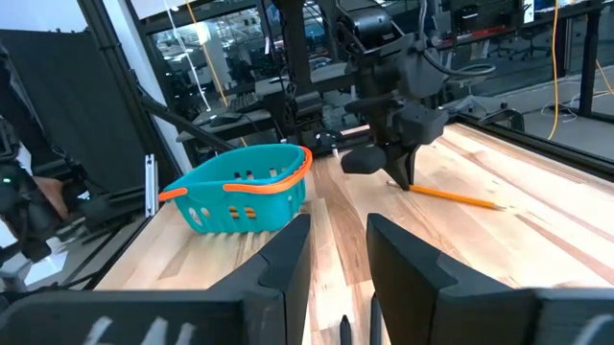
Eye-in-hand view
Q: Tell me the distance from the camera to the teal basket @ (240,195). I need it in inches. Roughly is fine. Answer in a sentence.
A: The camera is separated from the teal basket by 18 inches.
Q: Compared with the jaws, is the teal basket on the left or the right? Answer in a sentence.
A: In the photo, the teal basket is found to the left of the gripper.
